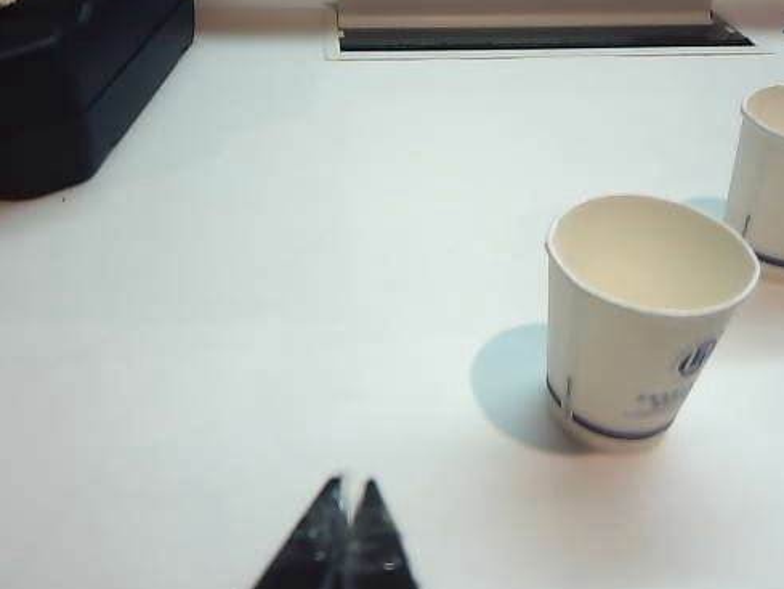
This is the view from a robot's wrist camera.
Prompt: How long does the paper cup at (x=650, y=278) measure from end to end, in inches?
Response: 3.9 in

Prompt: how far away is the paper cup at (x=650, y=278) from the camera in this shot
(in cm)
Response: 30.7 cm

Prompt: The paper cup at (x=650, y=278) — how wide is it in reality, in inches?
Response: 2.6 in

